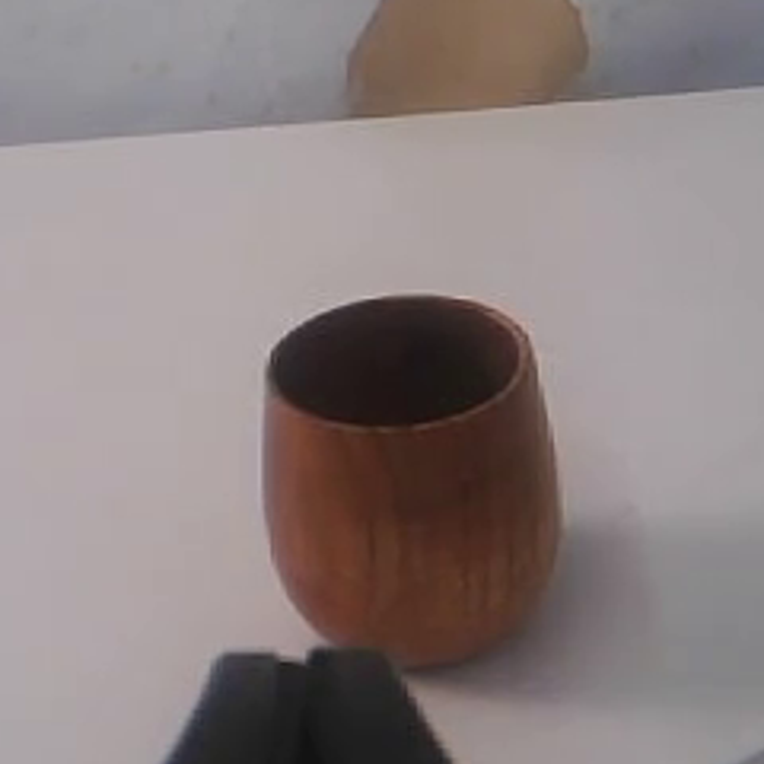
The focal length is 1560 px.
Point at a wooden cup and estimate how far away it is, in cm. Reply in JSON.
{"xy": [409, 472], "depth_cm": 35.9}
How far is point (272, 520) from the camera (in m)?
0.395
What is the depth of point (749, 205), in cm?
59.9
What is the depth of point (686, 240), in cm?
58.3
